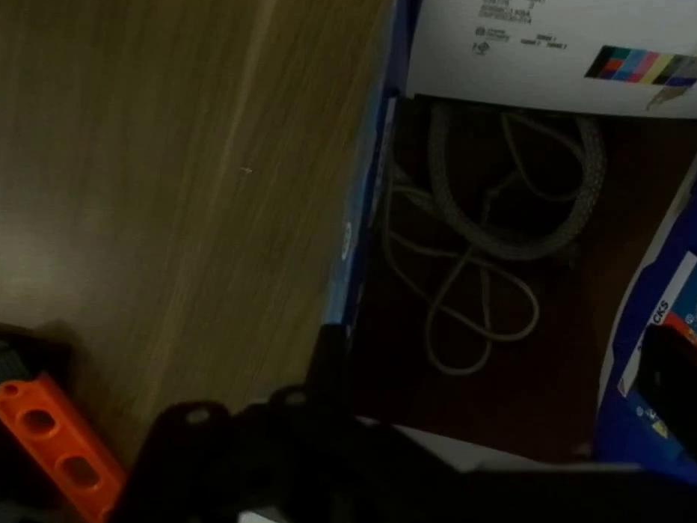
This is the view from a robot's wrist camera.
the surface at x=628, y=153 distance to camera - 0.381 m.
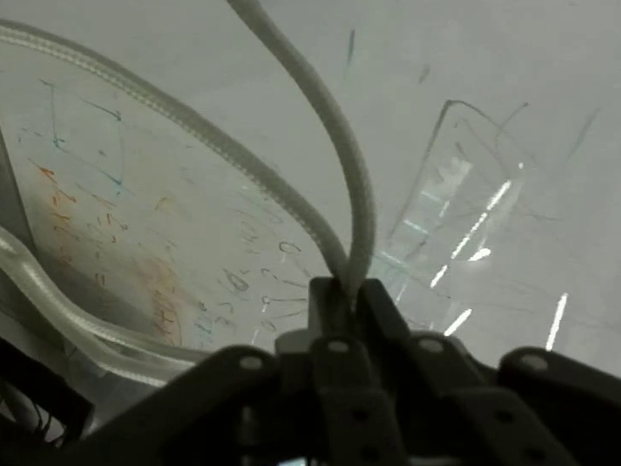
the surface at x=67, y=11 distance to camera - 0.500 m.
